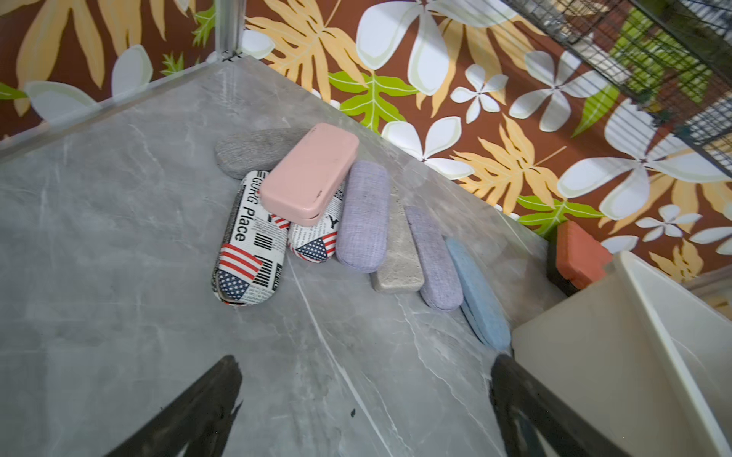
Operator: Would the pink case located at (298, 187) make it through a 10 cm-wide passage?
a: Yes b: No
Robot: a
Operator: Compute the depth of the pink case located at (298, 187) in camera coordinates.
a: 12.3 cm b: 18.6 cm c: 28.3 cm d: 43.0 cm
Robot: c
